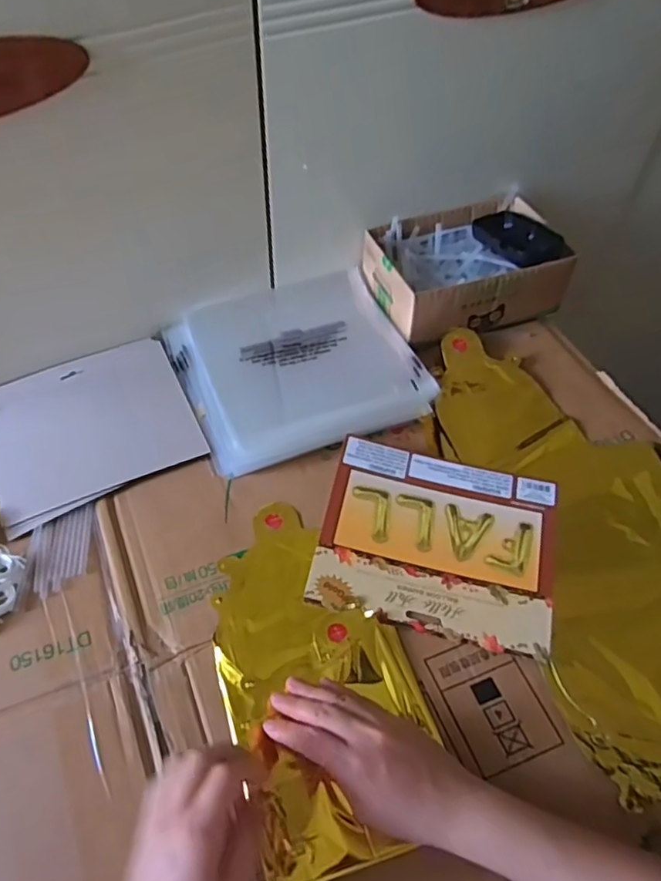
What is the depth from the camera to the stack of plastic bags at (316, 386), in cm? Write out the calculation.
Opposite edges: (189, 402), (401, 335)
Real size parallel to the image plane: about 22.9 cm
Size in the image = sqrt((401 - 189)^2 + (402 - 335)^2) = 222 px
Focal length: about 610 px
Depth = focal length * real size / size in the image = 610 * 22.9 / 222 = 62.9 cm
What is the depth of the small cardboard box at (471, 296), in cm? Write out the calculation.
Opposite edges: (372, 297), (574, 251)
Real size parallel to the image plane: about 22.1 cm
Size in the image = sqrt((574 - 372)^2 + (297 - 251)^2) = 207 px
Depth = focal length * real size / size in the image = 610 * 22.1 / 207 = 65.1 cm
